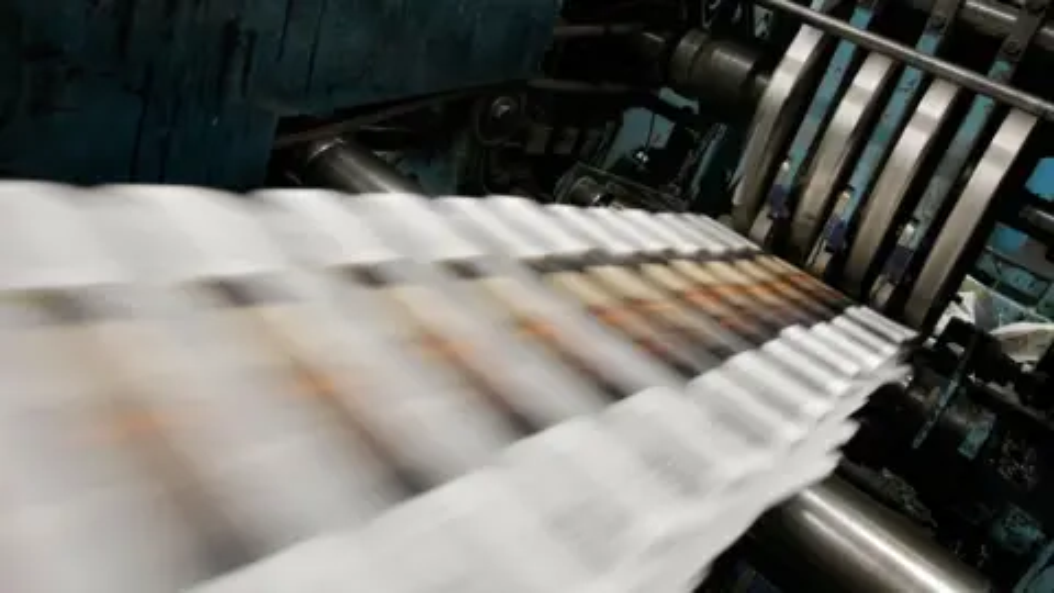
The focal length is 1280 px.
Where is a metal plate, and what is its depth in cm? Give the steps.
Pixel: (967, 220)
Endpoints: (912, 323), (1024, 113)
Size in the image = sqrt((1024 - 912)**2 + (323 - 113)**2) = 238 px
True size ~ 30.0 cm
Depth = focal length * true size / size in the image = 1280 * 30.0 / 238 = 161.3 cm
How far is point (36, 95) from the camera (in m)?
1.227
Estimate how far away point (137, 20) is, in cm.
125.4
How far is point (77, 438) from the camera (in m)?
0.842
